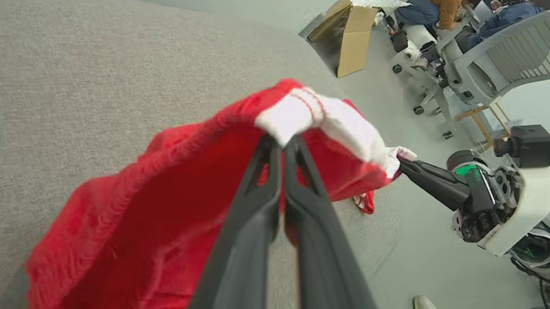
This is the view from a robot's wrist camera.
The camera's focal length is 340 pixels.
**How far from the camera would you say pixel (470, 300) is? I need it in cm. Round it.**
142 cm

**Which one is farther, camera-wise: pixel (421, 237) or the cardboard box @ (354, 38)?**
the cardboard box @ (354, 38)

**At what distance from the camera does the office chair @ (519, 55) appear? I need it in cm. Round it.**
174 cm

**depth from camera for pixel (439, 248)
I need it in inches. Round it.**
57 in

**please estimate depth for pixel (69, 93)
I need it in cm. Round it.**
28 cm

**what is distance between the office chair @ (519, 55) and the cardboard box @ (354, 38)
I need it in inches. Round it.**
36 in

